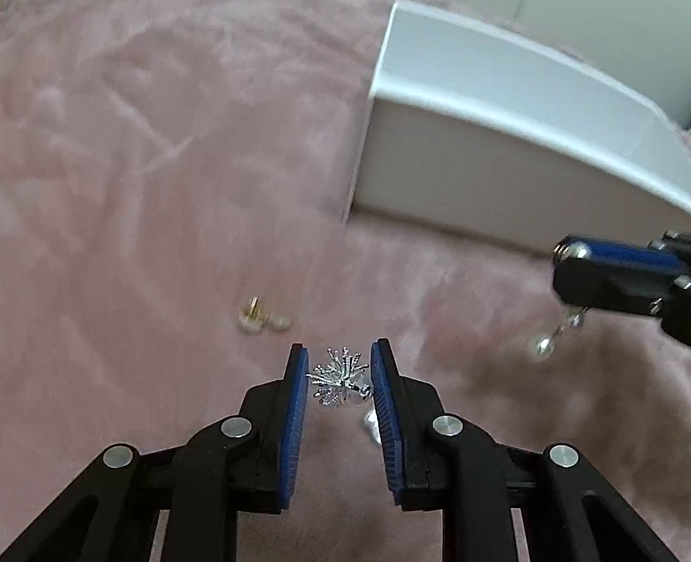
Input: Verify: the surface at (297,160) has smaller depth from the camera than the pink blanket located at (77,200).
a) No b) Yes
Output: a
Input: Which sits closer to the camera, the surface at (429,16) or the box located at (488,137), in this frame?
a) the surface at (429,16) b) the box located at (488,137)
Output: b
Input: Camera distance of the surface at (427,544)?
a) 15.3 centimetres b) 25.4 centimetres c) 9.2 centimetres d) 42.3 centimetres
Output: a
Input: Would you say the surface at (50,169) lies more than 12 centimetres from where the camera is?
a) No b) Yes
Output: b
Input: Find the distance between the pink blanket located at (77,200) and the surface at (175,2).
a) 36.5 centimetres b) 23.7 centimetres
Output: a
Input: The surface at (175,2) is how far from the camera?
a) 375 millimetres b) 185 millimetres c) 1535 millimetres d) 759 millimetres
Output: a
